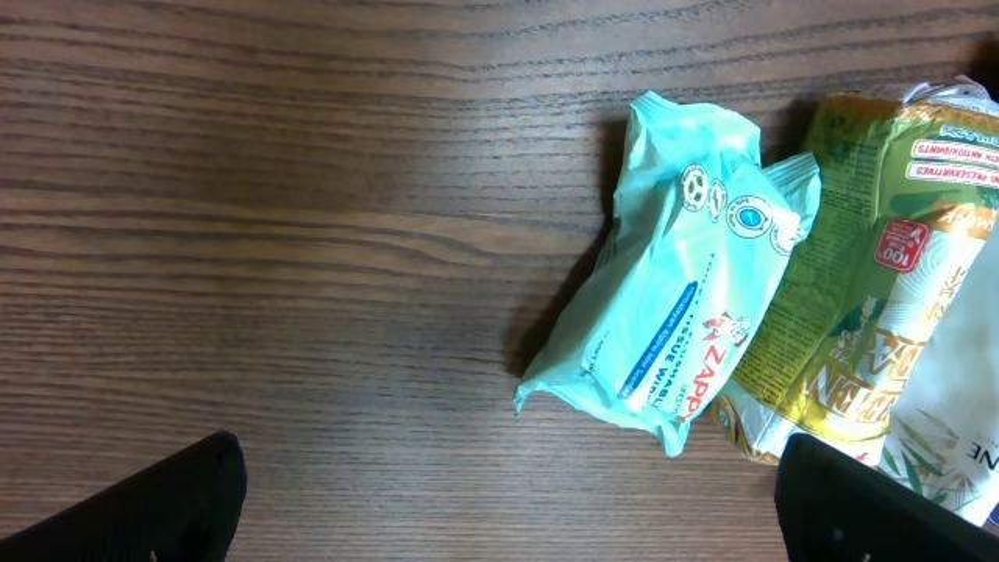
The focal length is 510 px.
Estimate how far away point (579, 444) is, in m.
0.221
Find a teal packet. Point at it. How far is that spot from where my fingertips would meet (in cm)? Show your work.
Where the fingertips would meet: pixel (496, 462), depth ≈ 9.5 cm
Teal packet: pixel (657, 325), depth ≈ 17.2 cm
Forward = object depth − fingertip depth = 17.2 − 9.5 = 7.7 cm
Right of the fingertips ≈ 5.4 cm
Down from the fingertips ≈ -1.9 cm
Total distance = √(forward² + right² + down²) = √(7.7² + 5.4² + (-1.9)²) = 9.6 cm
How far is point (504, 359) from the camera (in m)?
0.205
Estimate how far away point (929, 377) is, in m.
0.194
